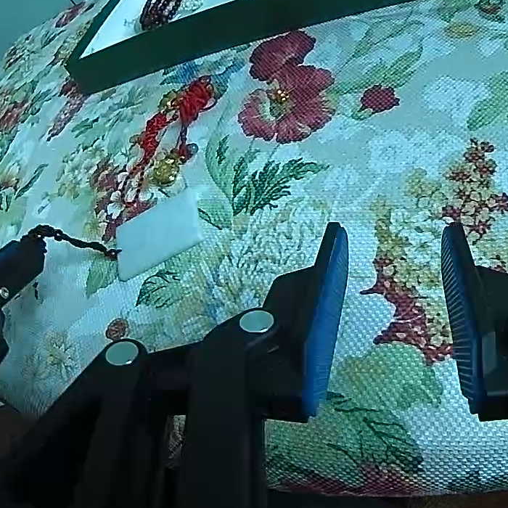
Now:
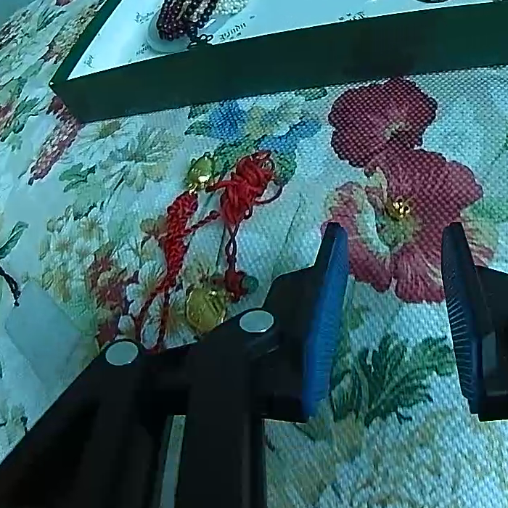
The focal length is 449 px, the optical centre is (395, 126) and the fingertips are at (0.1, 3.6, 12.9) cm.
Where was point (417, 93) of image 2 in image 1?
[304, 36]
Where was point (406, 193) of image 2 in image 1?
[289, 89]
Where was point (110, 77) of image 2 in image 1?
[110, 52]
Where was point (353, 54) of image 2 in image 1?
[267, 18]
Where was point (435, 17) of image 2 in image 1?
out of view
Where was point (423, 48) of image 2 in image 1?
[308, 6]
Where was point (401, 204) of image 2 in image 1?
[286, 95]
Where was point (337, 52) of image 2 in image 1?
[257, 18]
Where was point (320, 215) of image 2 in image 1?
[238, 109]
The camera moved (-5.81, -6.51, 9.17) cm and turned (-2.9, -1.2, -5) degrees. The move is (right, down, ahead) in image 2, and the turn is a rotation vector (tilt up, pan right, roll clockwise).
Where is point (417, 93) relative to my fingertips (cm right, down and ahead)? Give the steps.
Same point in image 1: (304, 36)
Lens distortion: small
Without the rotation = (304, 36) rotated by (2.9, 1.2, 5) degrees = (322, 5)
Parallax in x = 322 - 417 = -95 px
Pixels from centre = 322 - 395 = -73 px
Depth = (focal length * move right - pixels from centre * move ahead) / parallax = (449 * (-5.81) - (-73) * 9.17) / (-95) = (-2608.69 - (-669.41)) / (-95) = -1939.28 / (-95) = 20.4 cm
Right of the camera = (x - centre x) * depth / focal length = (417 - 395) * 20.4 / 449 = 1.0 cm
Down from the camera = (y - centre y) * depth / focal length = (93 - 126) * 20.4 / 449 = -1.5 cm
Offset = (right, down, depth) - fingertips = (1.0, -1.5, 20.4) - (0.1, 3.6, 12.9) = (0.9, -5.1, 7.5) cm
Between the fingers? no
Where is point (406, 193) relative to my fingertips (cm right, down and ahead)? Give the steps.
Same point in image 1: (289, 89)
Lens distortion: small
Without the rotation = (289, 89) rotated by (2.9, 1.2, 5) degrees = (303, 58)
Parallax in y = 58 - 193 = -135 px
Pixels from centre = 58 - 126 = -68 px
Depth = (focal length * move down - pixels from centre * move ahead) / parallax = (449 * (-6.51) - (-68) * 9.17) / (-135) = (-2922.99 - (-623.56)) / (-135) = -2299.43 / (-135) = 17.0 cm
Right of the camera = (x - centre x) * depth / focal length = (406 - 395) * 17.0 / 449 = 0.4 cm
Down from the camera = (y - centre y) * depth / focal length = (193 - 126) * 17.0 / 449 = 2.5 cm
Offset = (right, down, depth) - fingertips = (0.4, 2.5, 17.0) - (0.1, 3.6, 12.9) = (0.3, -1.1, 4.1) cm
Between the fingers? no
